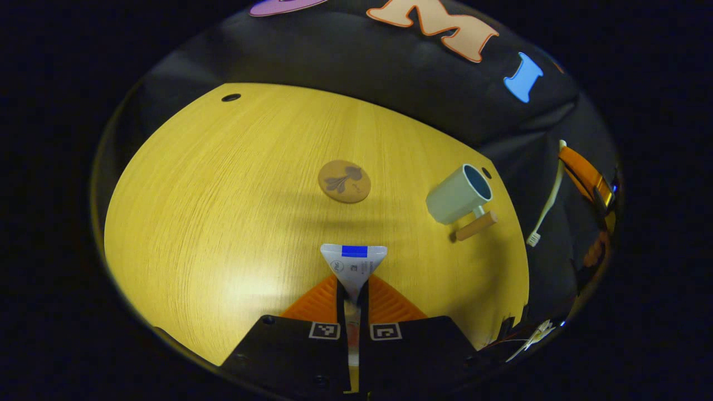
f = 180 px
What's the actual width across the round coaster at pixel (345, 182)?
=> Around 3.5 inches across.
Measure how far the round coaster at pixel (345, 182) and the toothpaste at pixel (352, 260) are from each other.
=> 7.4 inches
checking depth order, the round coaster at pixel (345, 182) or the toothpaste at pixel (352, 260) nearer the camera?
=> The toothpaste is in front.
